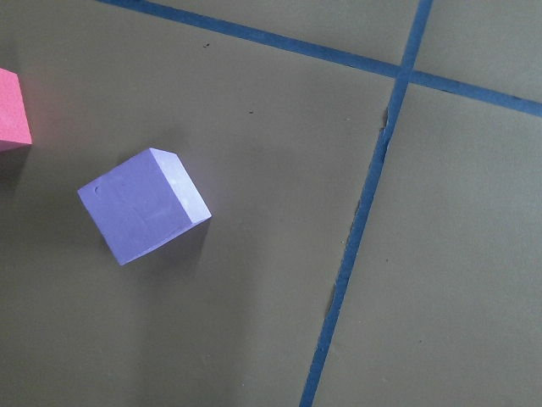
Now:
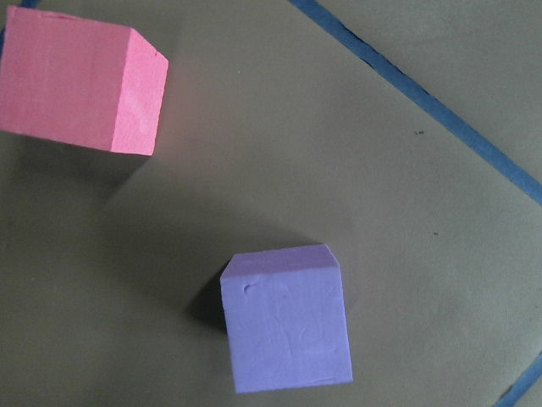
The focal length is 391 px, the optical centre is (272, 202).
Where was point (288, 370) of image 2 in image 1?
[147, 234]
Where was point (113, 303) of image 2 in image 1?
[50, 261]
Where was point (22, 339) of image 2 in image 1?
out of view
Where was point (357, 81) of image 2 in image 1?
[148, 29]
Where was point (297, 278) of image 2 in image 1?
[126, 168]
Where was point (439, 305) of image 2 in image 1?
[277, 164]
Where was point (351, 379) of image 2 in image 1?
[192, 221]
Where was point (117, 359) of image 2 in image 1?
[68, 301]
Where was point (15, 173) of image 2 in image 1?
out of view
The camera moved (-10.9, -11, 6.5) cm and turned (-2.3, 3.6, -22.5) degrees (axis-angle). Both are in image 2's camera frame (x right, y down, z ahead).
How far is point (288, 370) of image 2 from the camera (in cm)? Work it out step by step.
Same point in image 1: (147, 234)
Lens distortion: small
Without the rotation = (147, 234) rotated by (2.3, -3.6, 22.5) degrees = (120, 163)
Disparity in y = 163 - 370 = -207 px
Pixels from centre = 163 - 202 = -39 px
Depth = (focal length * move down - pixels from centre * move ahead) / disparity = (391 * (-11) - (-39) * 6.5) / (-207) = (-4301 - (-253.5)) / (-207) = -4047.5 / (-207) = 19.6 cm
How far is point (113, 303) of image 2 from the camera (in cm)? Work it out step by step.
Same point in image 1: (50, 261)
Lens distortion: small
Without the rotation = (50, 261) rotated by (2.3, -3.6, 22.5) degrees = (14, 150)
Disparity in y = 150 - 303 = -153 px
Pixels from centre = 150 - 202 = -52 px
Depth = (focal length * move down - pixels from centre * move ahead) / disparity = (391 * (-11) - (-52) * 6.5) / (-153) = (-4301 - (-338)) / (-153) = -3963 / (-153) = 25.9 cm
